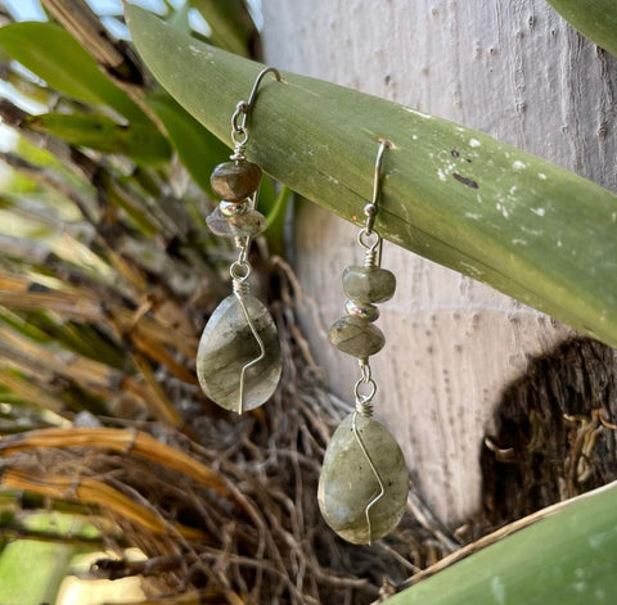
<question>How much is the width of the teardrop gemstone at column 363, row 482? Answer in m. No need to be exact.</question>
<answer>~0.01 m.</answer>
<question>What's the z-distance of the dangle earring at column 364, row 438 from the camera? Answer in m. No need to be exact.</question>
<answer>~0.16 m.</answer>
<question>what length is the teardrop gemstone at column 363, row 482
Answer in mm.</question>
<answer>~16 mm.</answer>
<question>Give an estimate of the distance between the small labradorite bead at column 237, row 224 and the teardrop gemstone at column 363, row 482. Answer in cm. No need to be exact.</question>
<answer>~4 cm.</answer>
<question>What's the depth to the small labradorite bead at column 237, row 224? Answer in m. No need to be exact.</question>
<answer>~0.17 m.</answer>
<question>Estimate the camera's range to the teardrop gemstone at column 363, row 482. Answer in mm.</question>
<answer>~159 mm.</answer>
